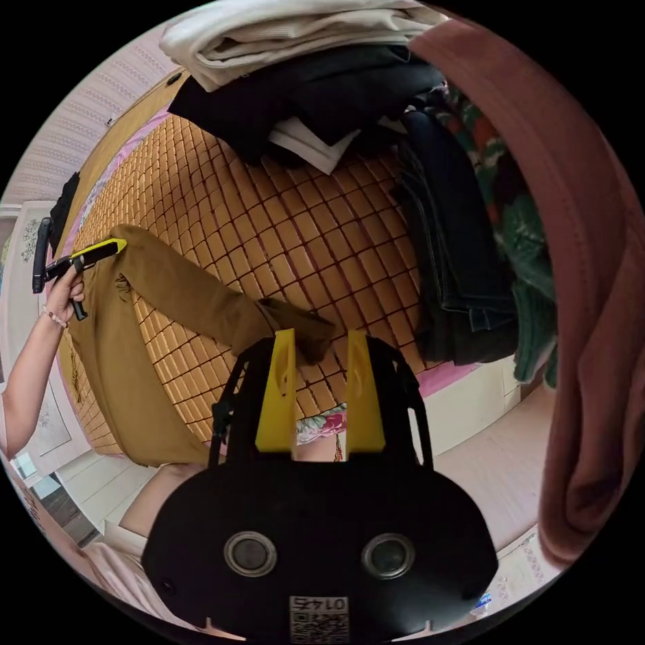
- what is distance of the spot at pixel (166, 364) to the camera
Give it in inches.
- It's 9.4 in away.
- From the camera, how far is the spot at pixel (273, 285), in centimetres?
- Depth: 21.1 cm.
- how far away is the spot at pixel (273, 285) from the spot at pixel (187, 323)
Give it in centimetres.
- 13.6 cm
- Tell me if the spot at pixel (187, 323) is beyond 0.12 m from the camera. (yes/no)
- yes
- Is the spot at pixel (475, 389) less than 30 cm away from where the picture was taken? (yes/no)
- no
